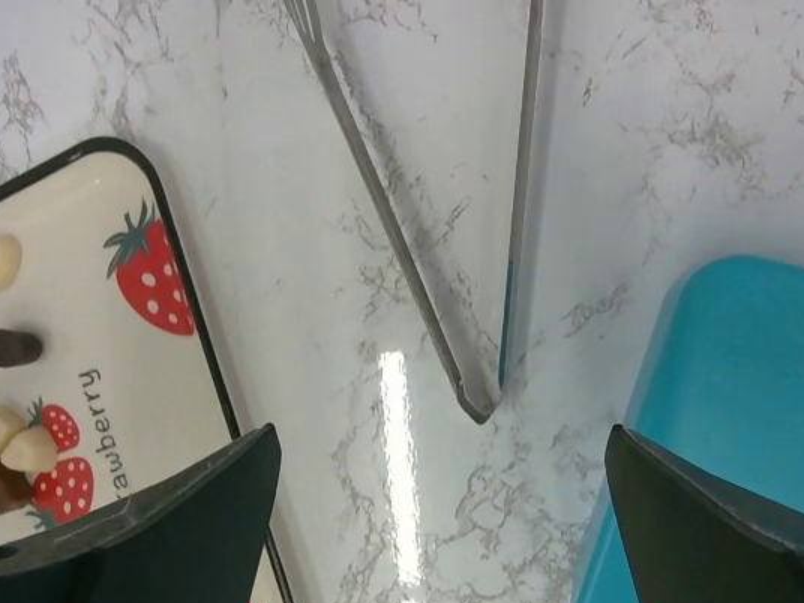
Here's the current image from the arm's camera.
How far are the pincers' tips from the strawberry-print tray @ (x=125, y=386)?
11.5 inches
